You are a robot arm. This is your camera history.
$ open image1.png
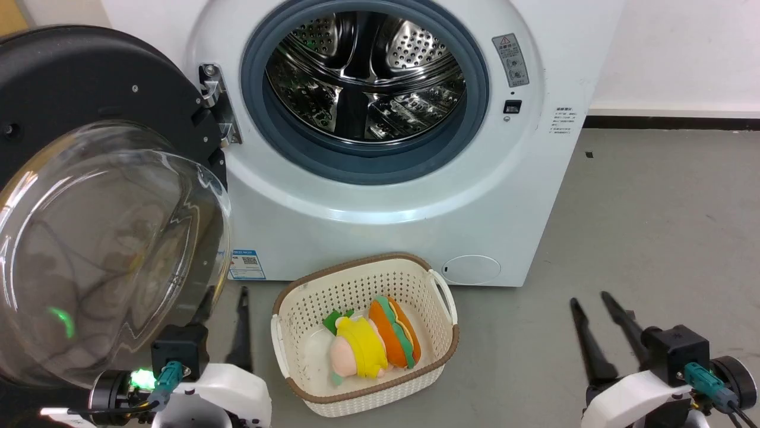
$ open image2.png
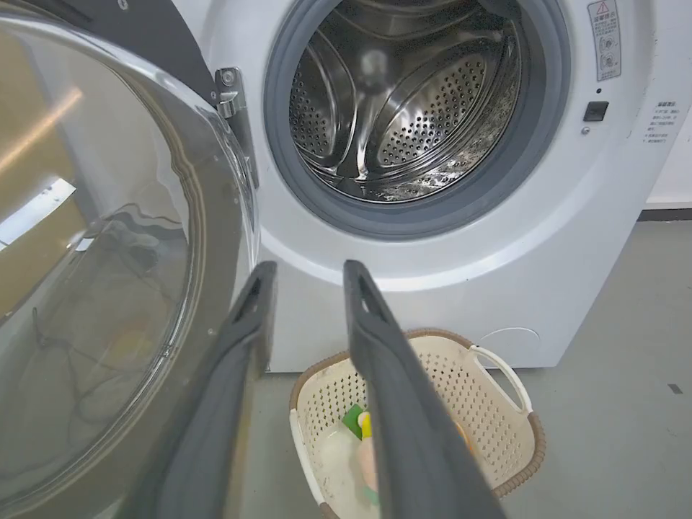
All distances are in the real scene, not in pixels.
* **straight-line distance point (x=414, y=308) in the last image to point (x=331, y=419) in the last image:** 23.5 cm.
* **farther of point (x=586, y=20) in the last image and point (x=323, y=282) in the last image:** Point (x=323, y=282) in the last image.
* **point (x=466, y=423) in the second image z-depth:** 57.5 cm.
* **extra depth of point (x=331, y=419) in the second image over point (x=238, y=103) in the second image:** 21.4 cm.
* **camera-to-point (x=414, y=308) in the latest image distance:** 56.7 cm.
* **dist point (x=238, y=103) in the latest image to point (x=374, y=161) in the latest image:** 48.7 cm.
